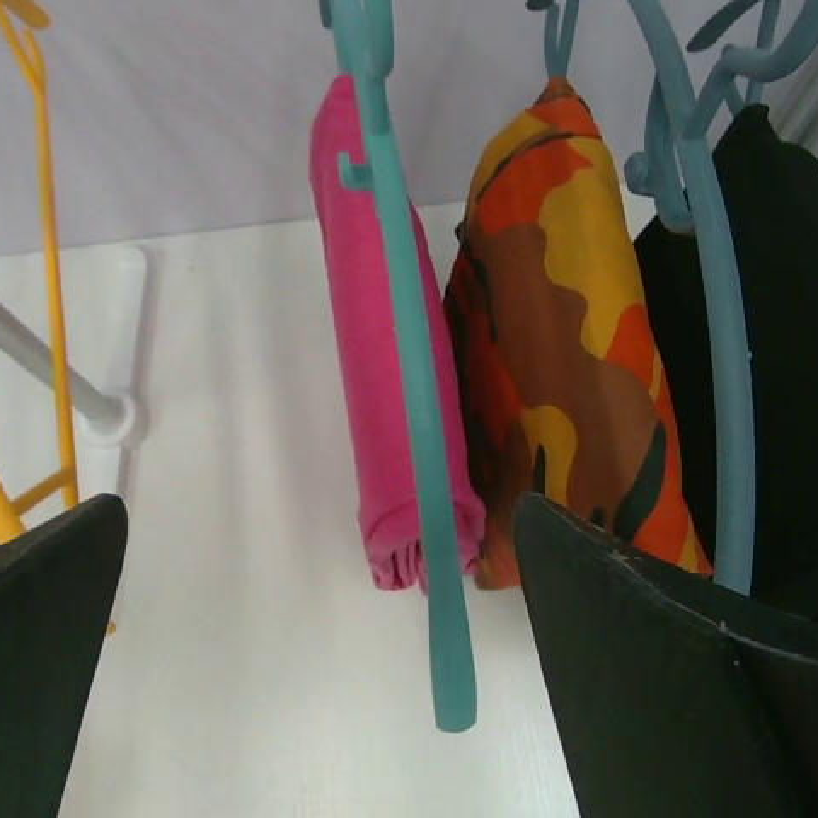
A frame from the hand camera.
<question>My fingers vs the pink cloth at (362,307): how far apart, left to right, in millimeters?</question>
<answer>right: 17mm</answer>
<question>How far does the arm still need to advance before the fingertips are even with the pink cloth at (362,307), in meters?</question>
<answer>0.160m</answer>
